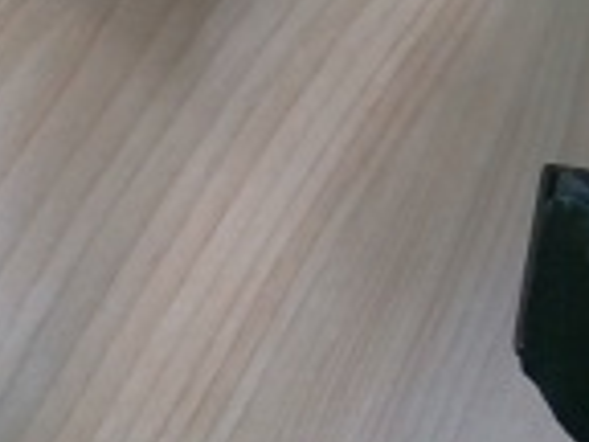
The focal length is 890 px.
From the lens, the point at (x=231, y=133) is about 7.9 in away.
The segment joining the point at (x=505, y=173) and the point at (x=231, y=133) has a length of 2.8 in.
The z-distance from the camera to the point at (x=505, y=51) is 9.7 in.
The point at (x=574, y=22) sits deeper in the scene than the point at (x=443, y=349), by 2.4 in.
